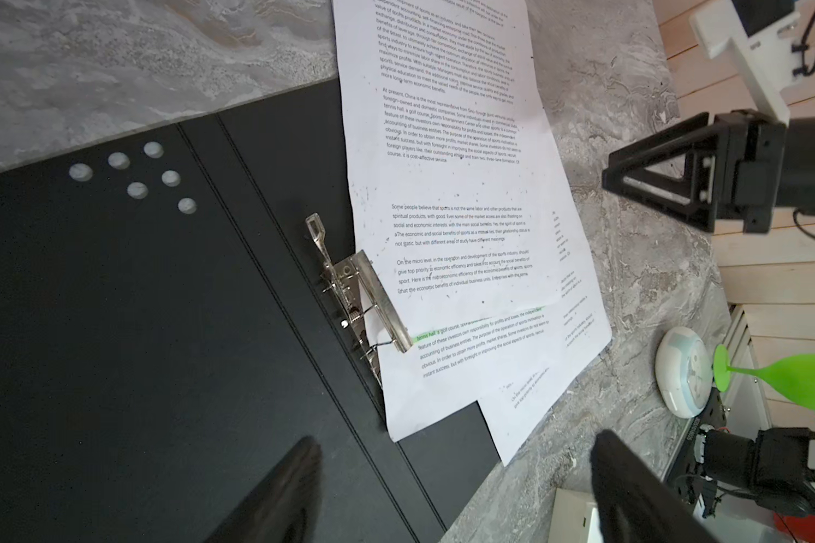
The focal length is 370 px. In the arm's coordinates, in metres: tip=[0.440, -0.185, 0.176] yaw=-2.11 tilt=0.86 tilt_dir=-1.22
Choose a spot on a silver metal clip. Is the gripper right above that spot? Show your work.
Silver metal clip: at (349, 275)
Spot straight below the gripper: (295, 373)
Gap right in the picture ≈ 0.025 m
Gap up in the picture ≈ 0.054 m
Picture right, in the arm's axes = (cos(yaw), sin(yaw)) = (cos(-2.11), sin(-2.11)) = (-0.513, -0.858)
Picture up, in the arm's axes = (-sin(yaw), cos(yaw)) = (0.858, -0.513)
Move = gap right × picture right + gap up × picture up = 0.025 × (-0.513, -0.858) + 0.054 × (0.858, -0.513) = (0.034, -0.049) m
Target = tip + move = (0.440, -0.185) + (0.034, -0.049) = (0.474, -0.234) m
Distance to move = √(0.034² + (-0.049)²) = 0.060 m
Lined up (within 0.02 m)? 0.060 ≥ 0.02, so no
